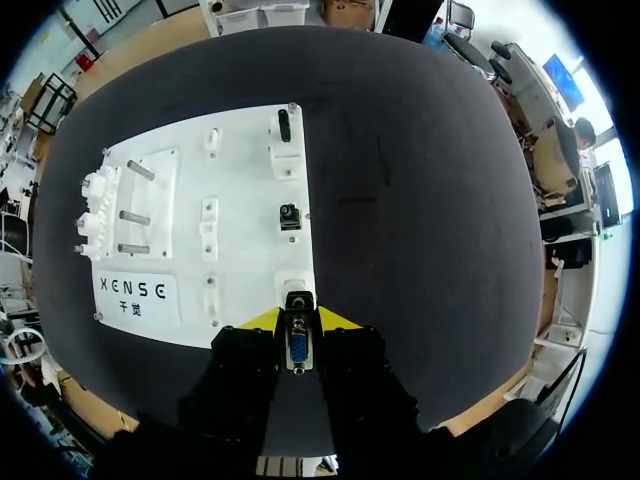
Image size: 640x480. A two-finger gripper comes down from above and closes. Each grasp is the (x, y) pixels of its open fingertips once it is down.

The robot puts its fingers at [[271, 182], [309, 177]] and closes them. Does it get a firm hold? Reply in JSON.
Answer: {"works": false, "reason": "misses"}

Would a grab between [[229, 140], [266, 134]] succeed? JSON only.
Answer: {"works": false, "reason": "misses"}

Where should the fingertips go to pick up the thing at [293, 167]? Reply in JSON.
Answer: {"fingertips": [[261, 141], [307, 131]]}

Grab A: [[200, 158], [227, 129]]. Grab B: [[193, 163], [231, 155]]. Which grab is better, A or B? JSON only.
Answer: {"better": "A", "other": "slips"}

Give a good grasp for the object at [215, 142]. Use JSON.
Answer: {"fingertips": [[199, 145], [228, 142]]}

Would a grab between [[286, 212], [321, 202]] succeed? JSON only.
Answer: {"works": false, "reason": "finger_hits_object"}

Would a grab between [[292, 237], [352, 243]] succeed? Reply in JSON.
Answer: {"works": false, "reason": "finger_hits_object"}

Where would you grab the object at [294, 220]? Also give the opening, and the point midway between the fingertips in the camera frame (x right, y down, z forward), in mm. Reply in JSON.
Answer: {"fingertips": [[268, 221], [313, 219]], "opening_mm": 40, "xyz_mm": [-15, -11, 182]}

